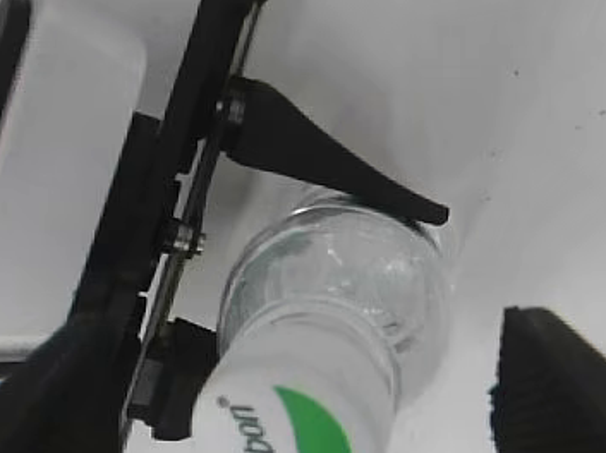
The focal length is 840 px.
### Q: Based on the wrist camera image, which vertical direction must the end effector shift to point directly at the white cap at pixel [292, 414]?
Down.

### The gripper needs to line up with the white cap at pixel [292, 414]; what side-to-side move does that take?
Left by 0.003 metres.

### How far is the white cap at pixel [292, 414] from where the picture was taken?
0.132 metres.

